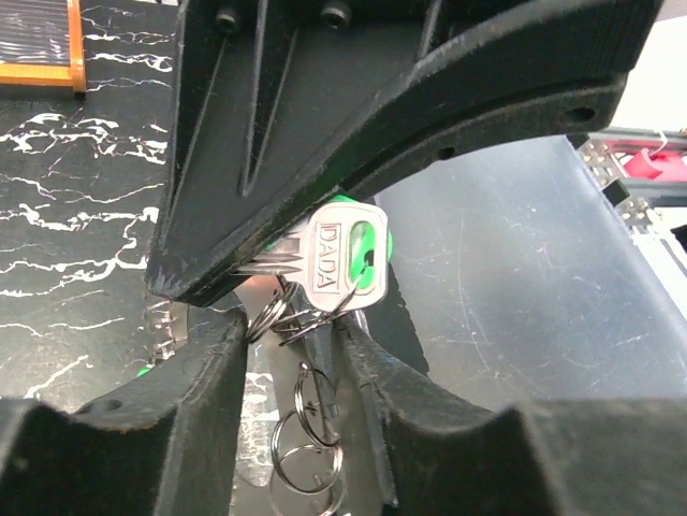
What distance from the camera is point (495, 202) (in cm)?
59.5

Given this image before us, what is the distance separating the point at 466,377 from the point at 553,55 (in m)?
0.385

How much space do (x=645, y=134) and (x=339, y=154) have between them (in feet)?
2.797

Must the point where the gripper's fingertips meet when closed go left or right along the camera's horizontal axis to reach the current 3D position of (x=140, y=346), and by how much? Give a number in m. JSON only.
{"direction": "left", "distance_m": 0.138}

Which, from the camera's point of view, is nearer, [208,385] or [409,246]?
[208,385]

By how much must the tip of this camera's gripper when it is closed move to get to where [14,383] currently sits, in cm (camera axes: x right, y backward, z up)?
(-20.9, -14.8, -6.8)

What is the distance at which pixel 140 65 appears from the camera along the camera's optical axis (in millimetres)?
502

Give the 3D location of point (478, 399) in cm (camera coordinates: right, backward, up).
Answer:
(12.1, -43.2, -12.8)

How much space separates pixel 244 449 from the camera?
33.3cm

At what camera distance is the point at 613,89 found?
0.106m

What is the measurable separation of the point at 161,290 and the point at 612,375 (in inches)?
20.70

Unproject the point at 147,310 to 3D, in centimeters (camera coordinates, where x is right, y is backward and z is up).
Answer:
(-15.3, -34.7, -4.0)

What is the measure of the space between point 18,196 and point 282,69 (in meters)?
0.366

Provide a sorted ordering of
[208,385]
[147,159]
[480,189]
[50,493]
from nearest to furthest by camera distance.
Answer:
[50,493]
[208,385]
[147,159]
[480,189]

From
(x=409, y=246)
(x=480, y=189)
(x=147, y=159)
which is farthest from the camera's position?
(x=480, y=189)

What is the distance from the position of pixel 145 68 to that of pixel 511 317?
48.3 centimetres

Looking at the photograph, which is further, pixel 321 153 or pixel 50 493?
pixel 321 153

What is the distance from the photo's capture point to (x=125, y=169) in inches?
16.58

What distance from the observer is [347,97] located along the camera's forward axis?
0.106 m

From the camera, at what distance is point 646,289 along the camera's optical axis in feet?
2.009

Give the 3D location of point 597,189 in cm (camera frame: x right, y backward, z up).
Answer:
(35.7, -69.6, 9.7)

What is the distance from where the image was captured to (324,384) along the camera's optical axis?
1.226ft

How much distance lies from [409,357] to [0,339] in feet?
1.078

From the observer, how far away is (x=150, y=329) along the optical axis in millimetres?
349

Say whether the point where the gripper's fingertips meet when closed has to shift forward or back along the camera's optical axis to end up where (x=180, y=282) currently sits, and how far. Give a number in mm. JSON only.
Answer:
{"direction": "back", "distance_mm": 35}

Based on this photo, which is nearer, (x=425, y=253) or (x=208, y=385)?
(x=208, y=385)

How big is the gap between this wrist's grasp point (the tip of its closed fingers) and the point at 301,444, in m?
0.232
